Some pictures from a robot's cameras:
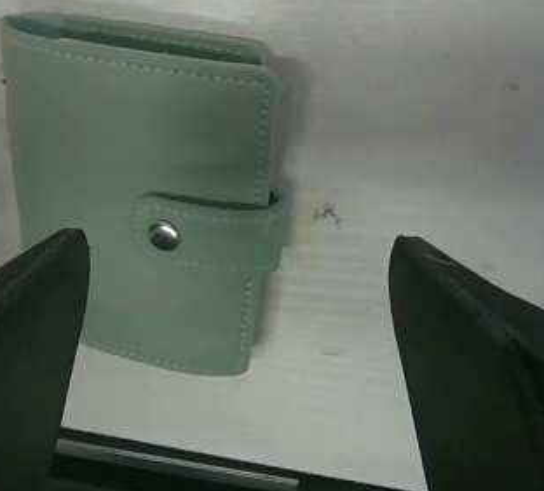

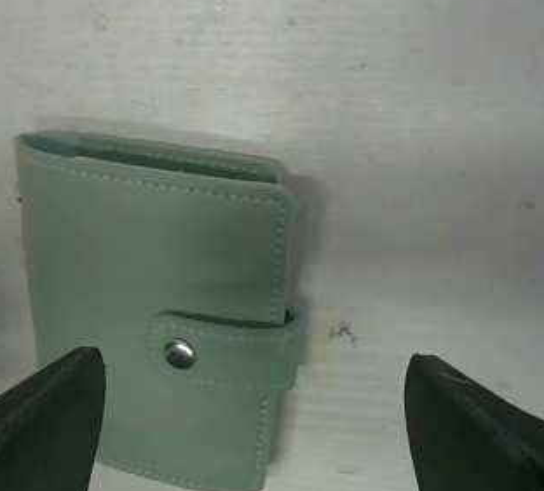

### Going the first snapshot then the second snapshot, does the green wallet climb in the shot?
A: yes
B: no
B

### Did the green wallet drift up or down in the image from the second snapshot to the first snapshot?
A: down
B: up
B

